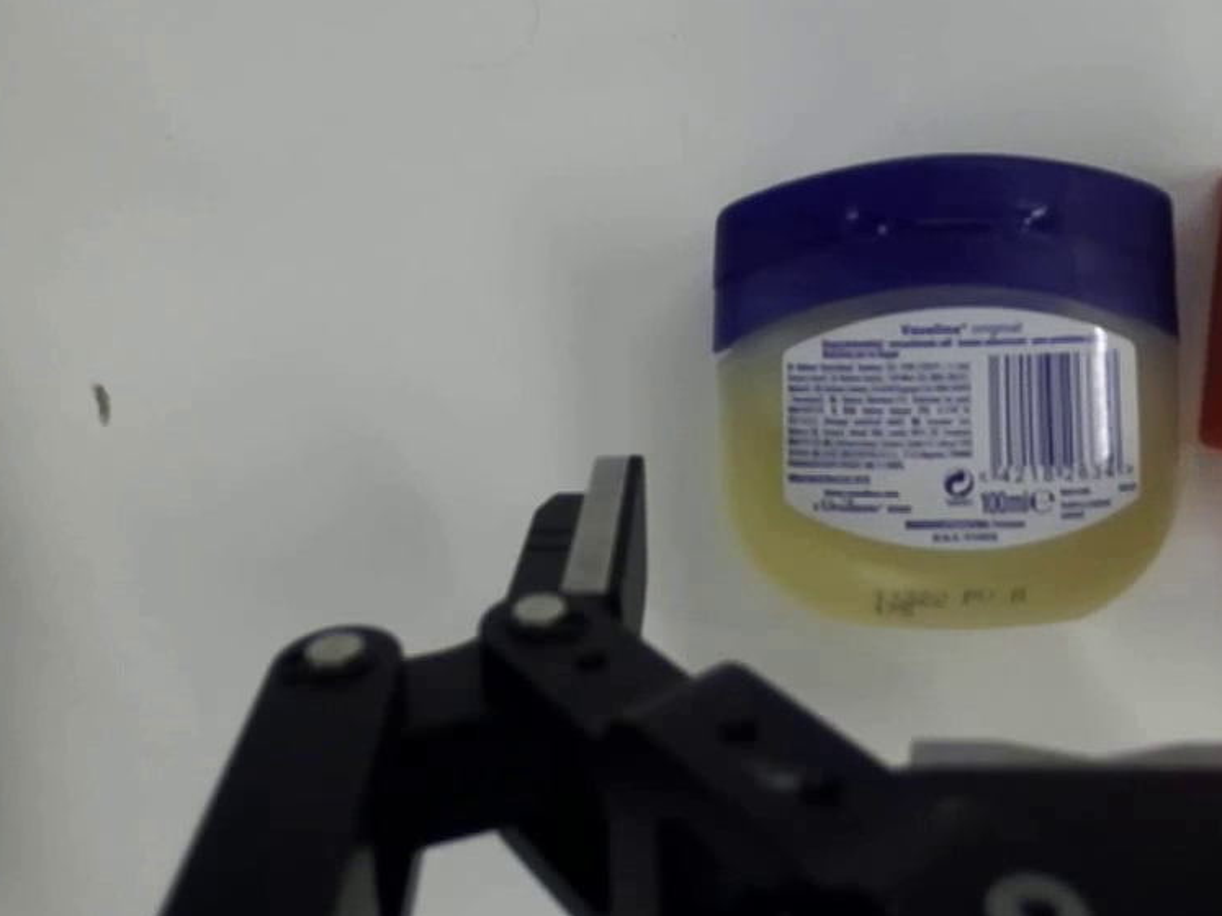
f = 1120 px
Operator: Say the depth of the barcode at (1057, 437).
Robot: Its depth is about 6.3 inches.
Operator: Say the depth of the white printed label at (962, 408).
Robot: Its depth is about 6.3 inches.
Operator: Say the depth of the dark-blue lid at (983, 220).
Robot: Its depth is about 6.2 inches.
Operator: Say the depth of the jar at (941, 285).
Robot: Its depth is about 6.2 inches.
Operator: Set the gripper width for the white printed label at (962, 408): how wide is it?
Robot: 1.3 inches, roughly.
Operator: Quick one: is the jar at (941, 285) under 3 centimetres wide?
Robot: No.
